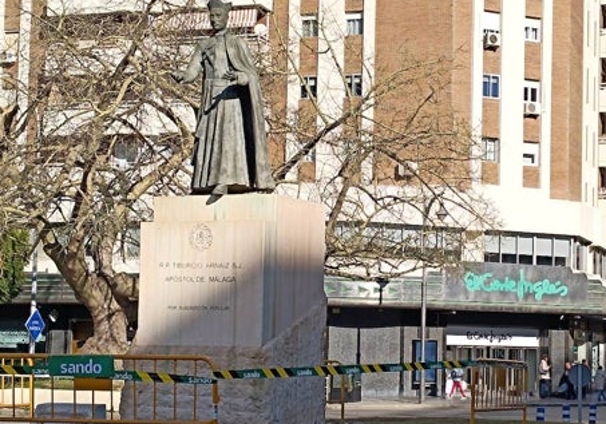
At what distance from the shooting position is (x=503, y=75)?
51.5 meters

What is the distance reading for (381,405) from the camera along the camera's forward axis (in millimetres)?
42902

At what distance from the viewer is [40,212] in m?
25.7

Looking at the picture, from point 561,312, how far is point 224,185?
3873 cm

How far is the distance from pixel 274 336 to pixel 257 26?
36.8 m

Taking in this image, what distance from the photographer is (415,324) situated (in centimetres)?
5121

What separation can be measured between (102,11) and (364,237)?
9.33 meters

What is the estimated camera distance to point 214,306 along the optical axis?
14.5 metres

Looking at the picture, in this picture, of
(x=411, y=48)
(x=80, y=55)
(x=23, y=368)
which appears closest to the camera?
(x=23, y=368)

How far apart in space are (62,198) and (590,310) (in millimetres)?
29451

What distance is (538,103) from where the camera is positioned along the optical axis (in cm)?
5179

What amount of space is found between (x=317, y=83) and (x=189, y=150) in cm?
2467

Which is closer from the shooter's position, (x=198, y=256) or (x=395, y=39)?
(x=198, y=256)

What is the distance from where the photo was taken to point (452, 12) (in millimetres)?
50164

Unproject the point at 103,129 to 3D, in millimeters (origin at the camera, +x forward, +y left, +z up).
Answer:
(25975, 3969, 1651)

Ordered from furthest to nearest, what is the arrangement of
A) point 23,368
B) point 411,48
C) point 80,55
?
point 411,48 > point 80,55 > point 23,368

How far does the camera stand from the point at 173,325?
48.4 ft

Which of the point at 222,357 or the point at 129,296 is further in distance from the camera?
the point at 129,296

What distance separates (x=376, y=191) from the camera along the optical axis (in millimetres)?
28870

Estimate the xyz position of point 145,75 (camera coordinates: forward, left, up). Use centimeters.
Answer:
(2646, 320, 277)

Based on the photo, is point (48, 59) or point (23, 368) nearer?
point (23, 368)

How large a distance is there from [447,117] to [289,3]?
19.6 meters

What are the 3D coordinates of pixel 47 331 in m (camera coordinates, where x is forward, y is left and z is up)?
(53.22, 10.44, -4.87)
